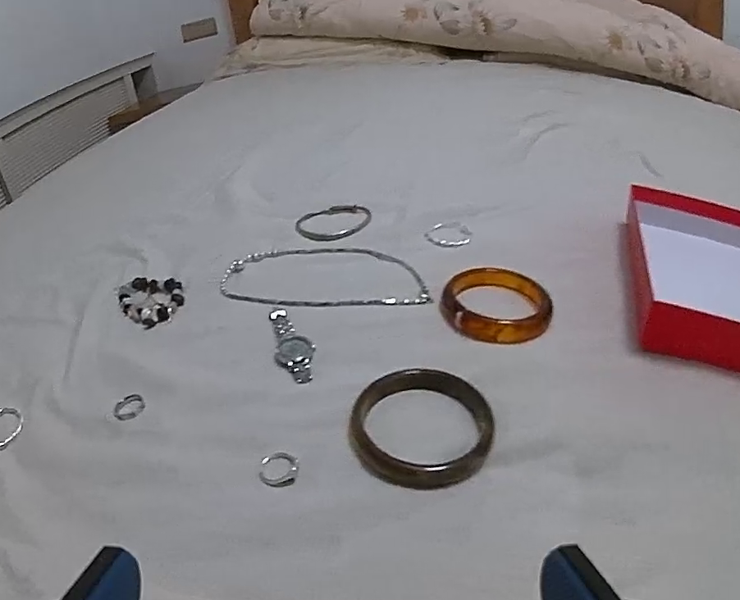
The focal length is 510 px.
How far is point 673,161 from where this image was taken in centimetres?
63.0

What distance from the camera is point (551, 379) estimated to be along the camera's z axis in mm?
281

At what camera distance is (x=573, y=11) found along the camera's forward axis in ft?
3.92

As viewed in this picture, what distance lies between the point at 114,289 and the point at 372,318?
244 mm

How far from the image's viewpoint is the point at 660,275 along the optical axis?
36.8 centimetres

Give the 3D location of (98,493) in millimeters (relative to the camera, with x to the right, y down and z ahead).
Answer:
(-149, 100, 233)

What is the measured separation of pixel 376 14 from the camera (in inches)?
52.45

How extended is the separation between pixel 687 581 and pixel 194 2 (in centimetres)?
234.5

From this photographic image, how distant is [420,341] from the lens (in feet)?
1.04

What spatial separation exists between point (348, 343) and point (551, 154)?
0.45 meters

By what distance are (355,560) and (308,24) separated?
1568 mm

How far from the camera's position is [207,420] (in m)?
0.27

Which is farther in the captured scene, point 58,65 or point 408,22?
point 58,65

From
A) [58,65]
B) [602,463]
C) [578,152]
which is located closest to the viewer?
[602,463]

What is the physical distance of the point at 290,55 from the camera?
57.42 inches

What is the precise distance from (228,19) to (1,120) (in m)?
1.00

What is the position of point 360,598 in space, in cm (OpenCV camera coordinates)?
(-0.3, 12.2, 18.2)

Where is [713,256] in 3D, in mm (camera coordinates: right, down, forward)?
(318, -58, 393)

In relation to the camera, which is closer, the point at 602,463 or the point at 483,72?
the point at 602,463

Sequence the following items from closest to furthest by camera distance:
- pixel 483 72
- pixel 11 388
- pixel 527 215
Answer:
pixel 11 388
pixel 527 215
pixel 483 72

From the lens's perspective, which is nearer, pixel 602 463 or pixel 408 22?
pixel 602 463

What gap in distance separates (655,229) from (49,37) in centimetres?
194.6

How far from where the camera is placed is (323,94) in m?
1.04
